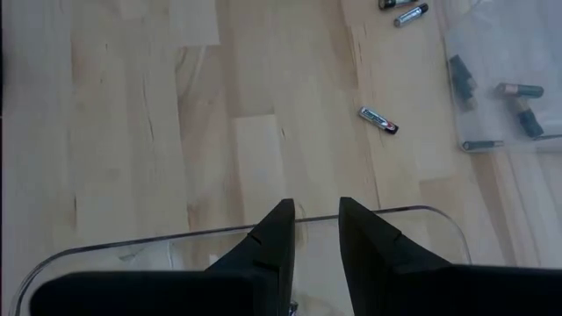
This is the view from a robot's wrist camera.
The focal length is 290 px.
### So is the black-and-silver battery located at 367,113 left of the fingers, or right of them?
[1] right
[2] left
[1] right

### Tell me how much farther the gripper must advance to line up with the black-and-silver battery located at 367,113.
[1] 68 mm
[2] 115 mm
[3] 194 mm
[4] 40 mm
[3] 194 mm

